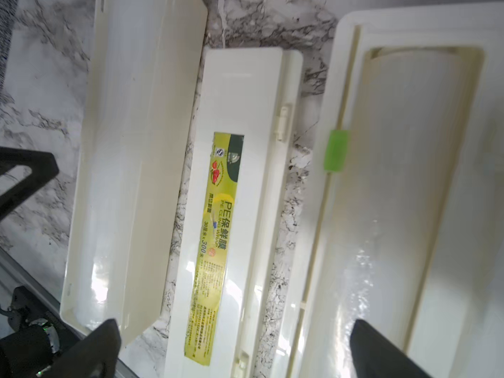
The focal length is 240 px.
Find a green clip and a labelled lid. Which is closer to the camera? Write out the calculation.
Green clip: at (335, 150), depth ≈ 14.0 cm
Labelled lid: at (225, 233), depth ≈ 21.7 cm
Depths: 14.0 < 21.7
Closer: green clip
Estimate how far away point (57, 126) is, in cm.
35.1
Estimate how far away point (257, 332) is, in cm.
22.2
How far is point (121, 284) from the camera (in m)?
0.226
